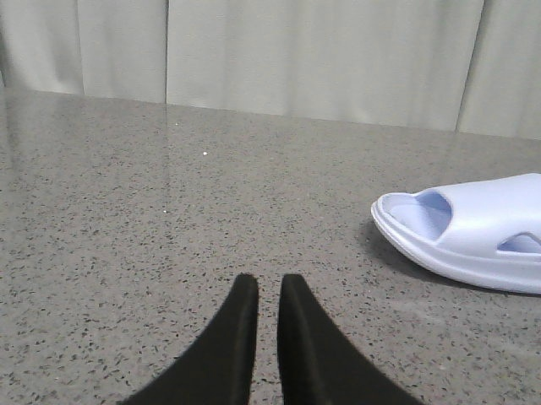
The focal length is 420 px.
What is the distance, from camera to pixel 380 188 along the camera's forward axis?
0.409 meters

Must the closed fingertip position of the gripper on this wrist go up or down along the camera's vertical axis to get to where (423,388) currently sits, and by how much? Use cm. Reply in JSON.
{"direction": "down", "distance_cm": 6.2}

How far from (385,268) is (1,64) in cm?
60.4

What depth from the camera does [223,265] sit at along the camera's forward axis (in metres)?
0.269

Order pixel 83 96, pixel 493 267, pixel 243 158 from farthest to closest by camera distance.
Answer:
pixel 83 96
pixel 243 158
pixel 493 267

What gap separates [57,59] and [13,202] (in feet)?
1.148

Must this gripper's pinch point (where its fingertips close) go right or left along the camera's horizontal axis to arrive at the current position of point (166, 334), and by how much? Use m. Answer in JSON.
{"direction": "left", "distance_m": 0.052}

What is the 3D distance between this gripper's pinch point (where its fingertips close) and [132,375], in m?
0.108

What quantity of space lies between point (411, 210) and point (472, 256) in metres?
0.068

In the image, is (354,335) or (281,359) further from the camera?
(354,335)

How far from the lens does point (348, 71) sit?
59.9 centimetres

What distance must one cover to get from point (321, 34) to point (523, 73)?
0.962 feet

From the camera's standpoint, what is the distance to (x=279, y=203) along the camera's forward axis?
0.358 m

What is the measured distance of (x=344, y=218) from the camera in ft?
1.127

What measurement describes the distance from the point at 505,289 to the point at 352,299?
10.3cm

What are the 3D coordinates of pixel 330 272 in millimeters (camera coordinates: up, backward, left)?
(-57, -274, -39)

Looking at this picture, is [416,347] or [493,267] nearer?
[416,347]

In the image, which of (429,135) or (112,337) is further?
(429,135)

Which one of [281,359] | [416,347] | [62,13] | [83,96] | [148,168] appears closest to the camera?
[281,359]

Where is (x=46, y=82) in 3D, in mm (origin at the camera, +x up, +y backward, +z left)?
(149, -605, 322)

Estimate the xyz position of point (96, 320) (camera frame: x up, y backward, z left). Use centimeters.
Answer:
(-6.9, -21.6, 9.0)

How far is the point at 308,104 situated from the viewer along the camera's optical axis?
0.619m

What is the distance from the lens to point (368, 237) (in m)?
0.319

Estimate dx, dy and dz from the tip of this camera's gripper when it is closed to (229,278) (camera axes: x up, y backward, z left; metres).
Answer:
(-0.024, -0.141, 0.025)

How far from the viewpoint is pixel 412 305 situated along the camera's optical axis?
25.1 centimetres

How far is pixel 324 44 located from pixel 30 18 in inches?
15.82

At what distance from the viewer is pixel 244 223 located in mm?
321
